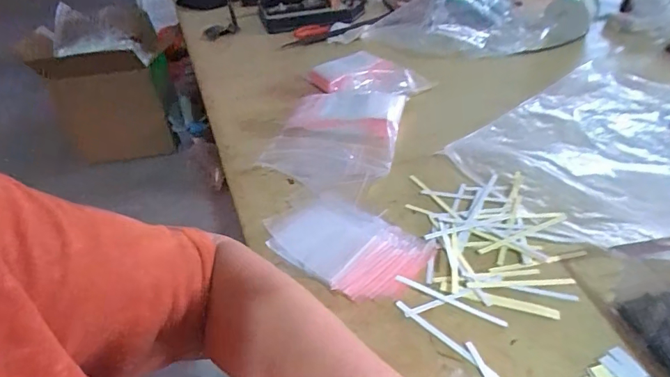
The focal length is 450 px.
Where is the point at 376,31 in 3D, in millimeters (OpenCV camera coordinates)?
(75, -283, 807)

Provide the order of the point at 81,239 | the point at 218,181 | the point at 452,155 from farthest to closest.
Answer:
the point at 218,181 → the point at 452,155 → the point at 81,239

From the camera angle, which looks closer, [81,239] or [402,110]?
[81,239]

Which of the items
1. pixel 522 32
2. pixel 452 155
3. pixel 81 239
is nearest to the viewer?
pixel 81 239

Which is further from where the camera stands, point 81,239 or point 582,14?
point 582,14

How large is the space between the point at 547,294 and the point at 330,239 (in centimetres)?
20.2

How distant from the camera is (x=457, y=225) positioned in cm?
45.3

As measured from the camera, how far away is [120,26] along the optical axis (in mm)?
1571

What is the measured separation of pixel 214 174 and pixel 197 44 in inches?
30.77

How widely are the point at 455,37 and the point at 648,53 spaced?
41.4cm

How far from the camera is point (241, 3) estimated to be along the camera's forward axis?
91.5 cm

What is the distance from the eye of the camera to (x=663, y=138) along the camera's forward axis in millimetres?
564

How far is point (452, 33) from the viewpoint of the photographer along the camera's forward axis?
0.740 metres

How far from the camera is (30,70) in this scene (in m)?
1.704

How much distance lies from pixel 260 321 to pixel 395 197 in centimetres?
27.9

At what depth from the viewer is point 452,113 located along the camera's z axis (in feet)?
2.275

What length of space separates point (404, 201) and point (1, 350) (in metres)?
0.383

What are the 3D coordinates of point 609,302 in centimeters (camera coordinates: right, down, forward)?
(23.4, 9.8, 38.2)

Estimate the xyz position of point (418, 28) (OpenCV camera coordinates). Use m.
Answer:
(0.136, -0.258, 0.725)

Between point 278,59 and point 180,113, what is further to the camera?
point 180,113

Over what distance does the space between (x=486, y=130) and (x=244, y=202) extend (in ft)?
1.065

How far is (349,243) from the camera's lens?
43.8cm

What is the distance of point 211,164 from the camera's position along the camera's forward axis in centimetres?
171.0
